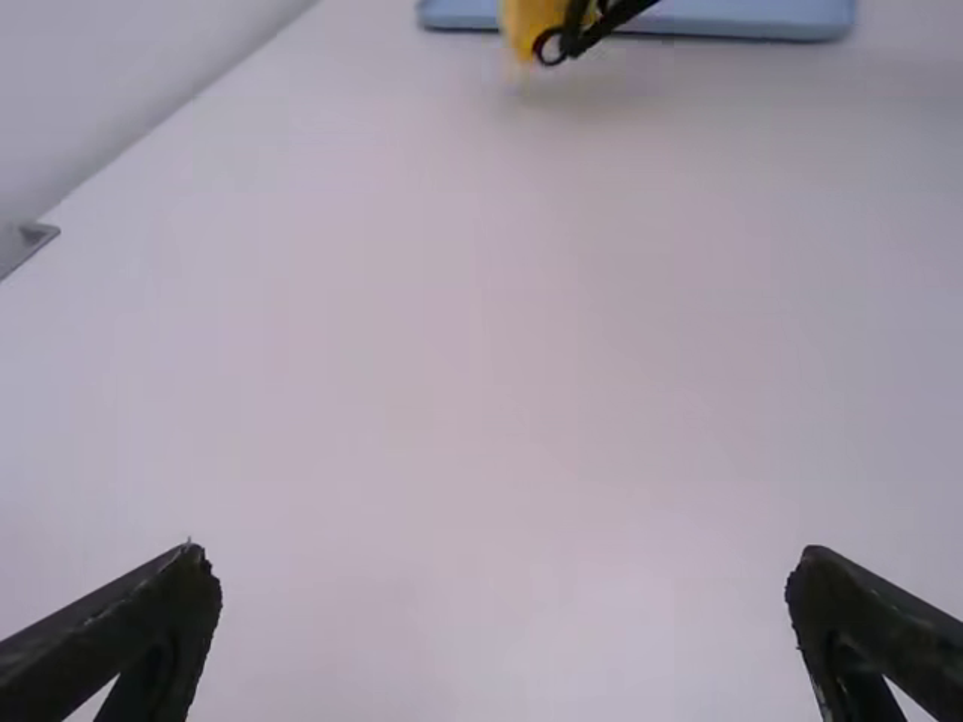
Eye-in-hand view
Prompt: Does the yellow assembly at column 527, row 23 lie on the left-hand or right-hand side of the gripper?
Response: Right

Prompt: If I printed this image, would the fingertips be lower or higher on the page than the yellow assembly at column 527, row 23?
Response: Lower

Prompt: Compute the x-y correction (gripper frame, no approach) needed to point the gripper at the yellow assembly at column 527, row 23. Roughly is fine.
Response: Right 0.02 meters, then up 0.11 meters

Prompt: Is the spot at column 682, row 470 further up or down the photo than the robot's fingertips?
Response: Up

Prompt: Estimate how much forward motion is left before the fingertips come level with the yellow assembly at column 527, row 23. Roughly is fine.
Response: Approx. 0.38 meters

